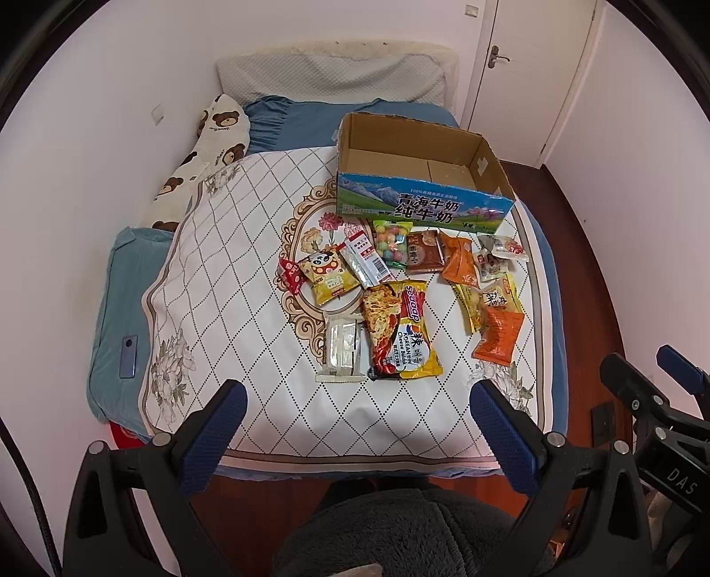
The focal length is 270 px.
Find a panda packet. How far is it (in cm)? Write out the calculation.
Pixel: (329, 275)
Edges: (317, 252), (339, 294)
Size in pixels = sqrt((339 - 317)**2 + (294 - 252)**2) = 47 px
True size ~ 8.4 cm
Depth = focal length * true size / size in pixels = 270 * 8.4 / 47 = 48.3 cm
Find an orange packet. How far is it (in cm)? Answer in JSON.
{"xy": [499, 335], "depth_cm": 42.7}
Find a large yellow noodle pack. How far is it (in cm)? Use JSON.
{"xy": [402, 331], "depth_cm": 44.6}
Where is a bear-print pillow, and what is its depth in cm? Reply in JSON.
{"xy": [209, 147], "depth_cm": 105.9}
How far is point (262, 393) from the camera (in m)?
0.431
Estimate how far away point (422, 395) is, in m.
0.437
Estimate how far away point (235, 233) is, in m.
0.506
